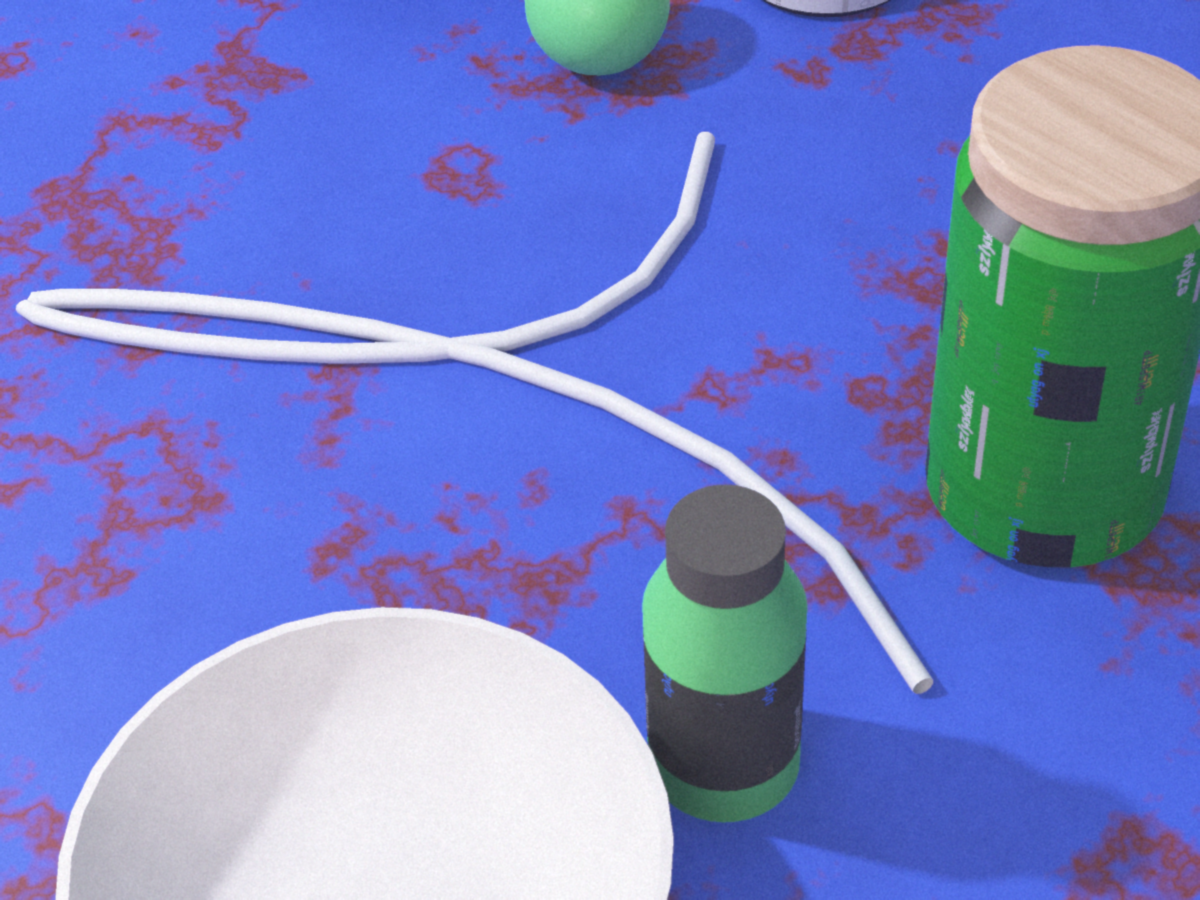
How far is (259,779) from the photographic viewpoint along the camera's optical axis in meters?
0.62

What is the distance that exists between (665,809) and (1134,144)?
0.687ft

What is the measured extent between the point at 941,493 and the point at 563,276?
16.4 centimetres

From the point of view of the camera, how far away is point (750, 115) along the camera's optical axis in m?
0.83

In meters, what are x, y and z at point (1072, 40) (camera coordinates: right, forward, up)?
(0.177, 0.855, 0.153)

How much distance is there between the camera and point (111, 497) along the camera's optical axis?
0.72 meters

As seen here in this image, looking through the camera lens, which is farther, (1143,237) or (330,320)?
(330,320)

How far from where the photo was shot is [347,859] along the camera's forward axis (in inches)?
24.31

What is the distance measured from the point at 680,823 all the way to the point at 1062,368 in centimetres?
16.1

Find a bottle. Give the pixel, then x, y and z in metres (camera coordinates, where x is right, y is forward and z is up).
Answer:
(725, 656), at (0.032, 0.574, -0.052)

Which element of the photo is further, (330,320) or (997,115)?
(330,320)

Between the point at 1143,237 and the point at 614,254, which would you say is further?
the point at 614,254

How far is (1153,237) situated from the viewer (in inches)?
23.03

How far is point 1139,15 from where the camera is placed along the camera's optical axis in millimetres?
864

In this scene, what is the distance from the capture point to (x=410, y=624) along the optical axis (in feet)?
2.04

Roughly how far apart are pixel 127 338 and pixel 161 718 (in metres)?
0.19

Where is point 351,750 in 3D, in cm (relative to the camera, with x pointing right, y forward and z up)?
(-6.8, 63.0, -8.3)

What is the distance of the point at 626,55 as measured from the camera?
82.7cm
